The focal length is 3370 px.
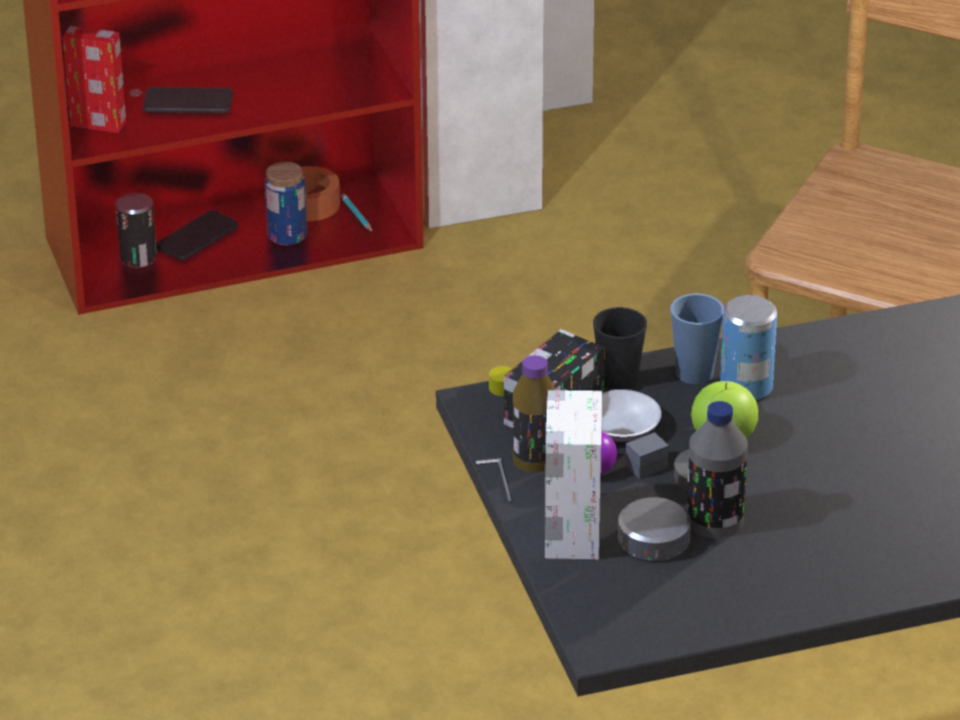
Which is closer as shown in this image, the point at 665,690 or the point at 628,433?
the point at 628,433

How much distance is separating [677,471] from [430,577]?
1.308 meters

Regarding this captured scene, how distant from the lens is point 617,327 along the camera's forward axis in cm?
424.8

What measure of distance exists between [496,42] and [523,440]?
1.971m

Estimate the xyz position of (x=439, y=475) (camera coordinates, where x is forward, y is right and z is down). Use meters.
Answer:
(5.541, -0.067, 0.190)

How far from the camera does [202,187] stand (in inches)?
242.63

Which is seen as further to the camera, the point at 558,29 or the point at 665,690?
the point at 558,29

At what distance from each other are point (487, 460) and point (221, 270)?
1960mm

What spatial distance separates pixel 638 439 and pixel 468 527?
1.355 m

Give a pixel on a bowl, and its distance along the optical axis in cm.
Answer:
(628, 415), 419.4 cm

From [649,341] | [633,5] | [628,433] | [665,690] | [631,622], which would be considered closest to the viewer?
[631,622]

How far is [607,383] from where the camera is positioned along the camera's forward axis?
4.240 m

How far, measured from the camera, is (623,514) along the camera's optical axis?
13.072ft

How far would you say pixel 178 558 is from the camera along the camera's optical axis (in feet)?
17.618

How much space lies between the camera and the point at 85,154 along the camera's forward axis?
5751mm

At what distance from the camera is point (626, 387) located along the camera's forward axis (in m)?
4.241

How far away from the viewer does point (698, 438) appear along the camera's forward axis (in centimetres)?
394.9

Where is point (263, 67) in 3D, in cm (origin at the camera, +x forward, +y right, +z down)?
(598.0, -38.4, -51.9)
